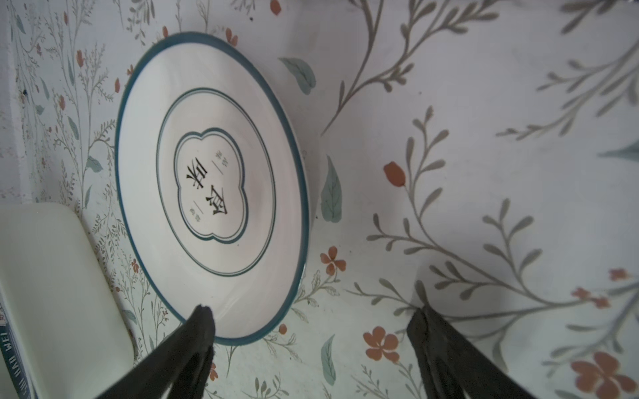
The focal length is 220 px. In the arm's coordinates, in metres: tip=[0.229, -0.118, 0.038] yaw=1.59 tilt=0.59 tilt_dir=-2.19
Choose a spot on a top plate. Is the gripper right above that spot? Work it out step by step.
Top plate: pixel (211, 183)
Spot straight below the gripper: (343, 290)
Offset right in the picture ≈ -0.096 m
Offset up in the picture ≈ 0.050 m
Picture right, in the arm's axes = (cos(yaw), sin(yaw)) = (cos(1.59), sin(1.59)) = (-0.019, 1.000)
Picture up, in the arm's axes = (-sin(yaw), cos(yaw)) = (-1.000, -0.019)
Move = offset right · picture right + offset up · picture up = -0.096 · (-0.019, 1.000) + 0.050 · (-1.000, -0.019) = (-0.048, -0.097) m
New position = tip + move = (0.229, -0.118) + (-0.048, -0.097) = (0.181, -0.215) m
Length of the move = √((-0.048)² + (-0.097)²) = 0.108 m
Lined up (within 0.02 m)? 0.108 ≥ 0.02, so no
